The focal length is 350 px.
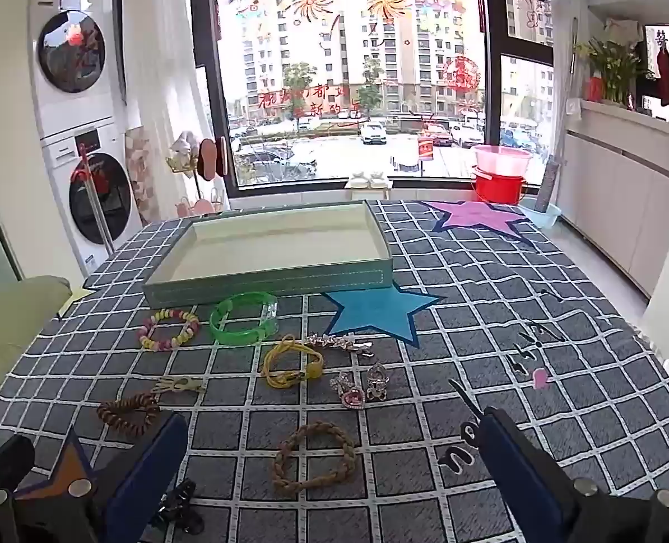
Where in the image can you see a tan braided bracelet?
(315, 457)

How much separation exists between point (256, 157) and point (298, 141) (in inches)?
11.61

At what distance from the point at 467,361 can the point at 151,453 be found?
0.845 ft

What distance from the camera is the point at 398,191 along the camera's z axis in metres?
2.149

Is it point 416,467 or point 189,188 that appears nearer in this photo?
point 416,467

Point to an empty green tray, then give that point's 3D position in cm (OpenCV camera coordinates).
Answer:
(268, 284), at (-7.1, 1.3, 36.4)

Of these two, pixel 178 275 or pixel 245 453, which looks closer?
pixel 245 453

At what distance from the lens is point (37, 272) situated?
82.7 centimetres

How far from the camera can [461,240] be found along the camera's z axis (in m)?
0.478

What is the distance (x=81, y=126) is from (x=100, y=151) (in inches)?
8.06

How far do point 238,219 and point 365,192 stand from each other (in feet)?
5.216

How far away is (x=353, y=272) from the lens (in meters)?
0.365

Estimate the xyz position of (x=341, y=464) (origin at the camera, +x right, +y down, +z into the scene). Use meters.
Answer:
(0.005, 0.123, 0.196)

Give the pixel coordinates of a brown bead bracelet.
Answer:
[130, 411]

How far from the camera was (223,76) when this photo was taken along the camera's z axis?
1.892m

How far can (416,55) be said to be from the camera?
178.9 centimetres

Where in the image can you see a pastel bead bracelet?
(170,328)

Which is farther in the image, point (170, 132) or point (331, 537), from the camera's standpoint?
point (170, 132)

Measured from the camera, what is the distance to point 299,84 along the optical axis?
1.940m

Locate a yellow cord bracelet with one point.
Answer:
[291,363]

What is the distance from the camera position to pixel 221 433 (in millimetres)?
220

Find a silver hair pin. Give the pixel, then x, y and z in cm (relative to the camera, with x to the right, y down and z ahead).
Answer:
(340, 342), at (0.6, 6.1, 29.2)

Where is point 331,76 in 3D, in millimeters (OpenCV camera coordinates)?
(-16, -1221, 1905)
